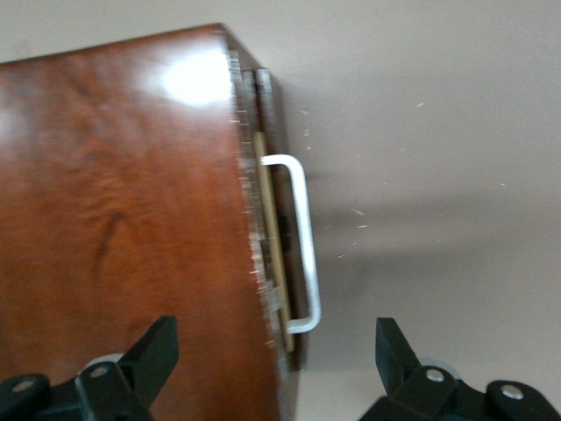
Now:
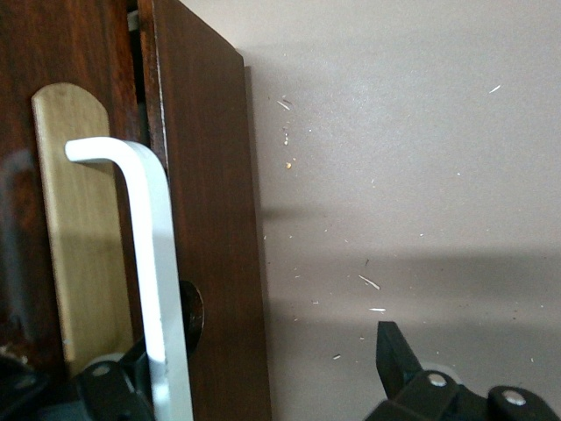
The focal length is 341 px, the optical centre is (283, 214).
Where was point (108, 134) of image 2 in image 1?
[264, 149]
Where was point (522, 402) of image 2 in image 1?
on the gripper
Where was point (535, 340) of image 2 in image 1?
[438, 231]
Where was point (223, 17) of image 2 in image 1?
[260, 54]
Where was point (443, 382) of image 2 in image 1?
on the gripper
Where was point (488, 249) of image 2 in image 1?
[417, 188]
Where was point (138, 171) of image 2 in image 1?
[296, 167]
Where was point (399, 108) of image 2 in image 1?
[371, 114]
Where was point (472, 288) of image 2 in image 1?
[409, 209]
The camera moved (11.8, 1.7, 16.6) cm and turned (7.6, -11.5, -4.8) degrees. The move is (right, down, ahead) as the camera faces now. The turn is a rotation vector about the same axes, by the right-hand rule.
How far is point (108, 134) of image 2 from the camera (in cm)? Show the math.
In image 1: (264, 149)
Lens distortion: small
With the camera's turn undone = (264, 149) rotated by (-7.6, 11.5, 4.8) degrees = (336, 196)
Parallax in x = 336 - 108 = 228 px
Pixels from centre = 336 - 283 = 53 px
Depth = (focal length * move right - pixels from centre * move ahead) / parallax = (341 * 11.8 - 53 * 16.6) / 228 = (4023.8 - 879.8) / 228 = 3144 / 228 = 13.8 cm
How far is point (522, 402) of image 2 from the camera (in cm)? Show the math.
In image 1: it moves with the camera, so can't triangulate
Depth by eye: about 9.0 cm
